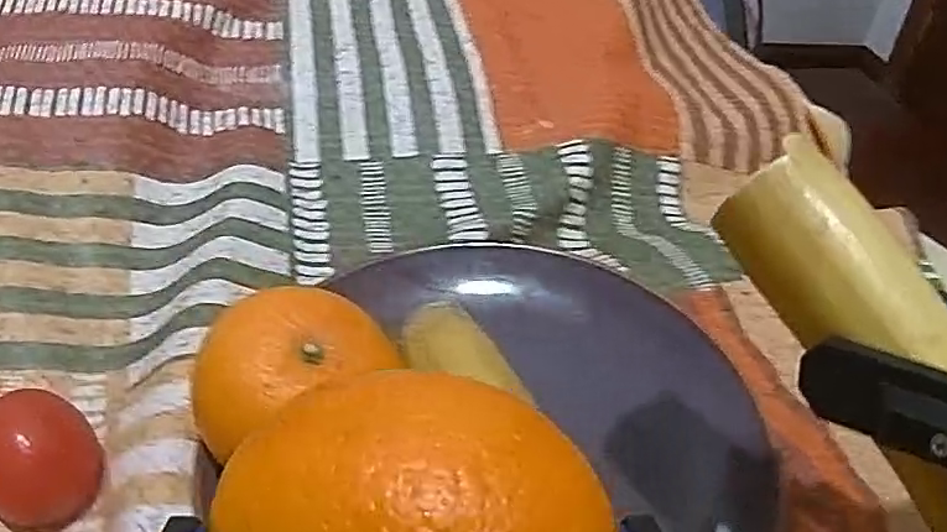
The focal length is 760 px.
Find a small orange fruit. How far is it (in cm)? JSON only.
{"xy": [279, 344], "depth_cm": 22.0}
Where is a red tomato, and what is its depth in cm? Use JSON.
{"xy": [31, 450], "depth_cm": 22.4}
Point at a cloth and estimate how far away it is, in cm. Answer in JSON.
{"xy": [100, 120], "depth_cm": 32.9}
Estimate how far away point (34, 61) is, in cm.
32.9
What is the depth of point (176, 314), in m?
0.286
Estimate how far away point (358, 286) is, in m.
0.292
